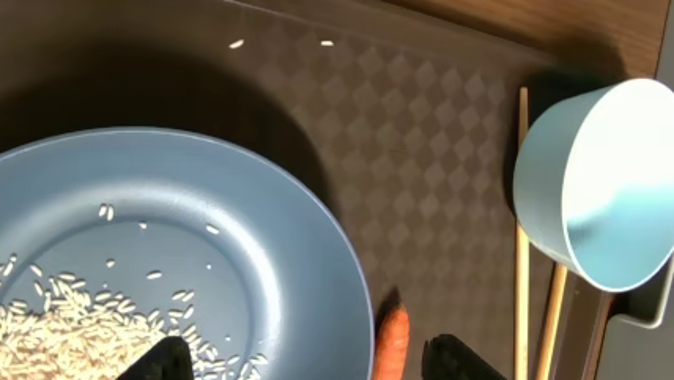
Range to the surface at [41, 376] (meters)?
0.207
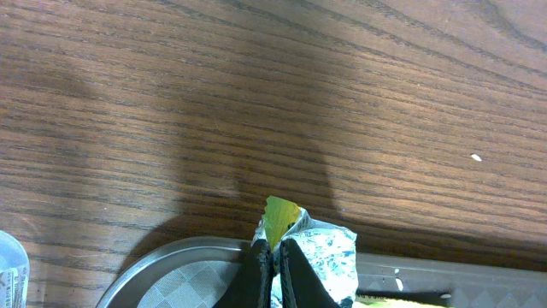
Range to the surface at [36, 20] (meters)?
0.126
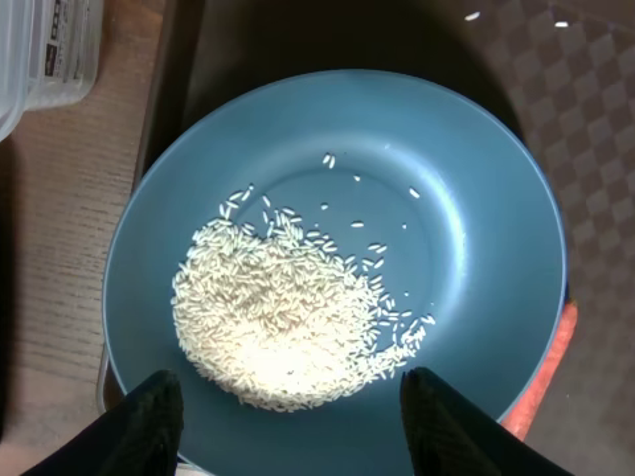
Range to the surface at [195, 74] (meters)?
0.190
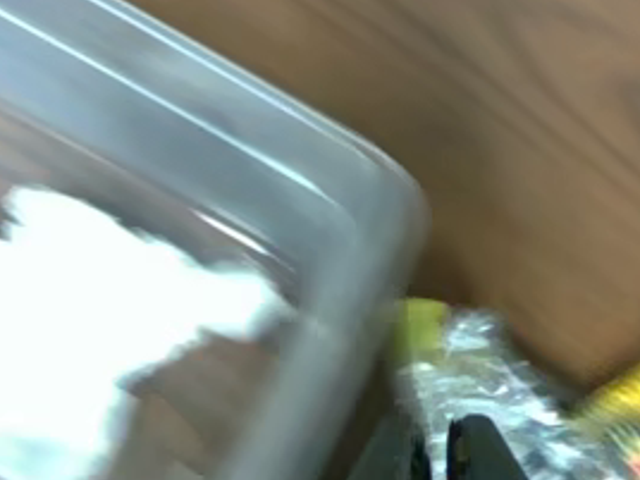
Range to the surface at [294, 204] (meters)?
0.272
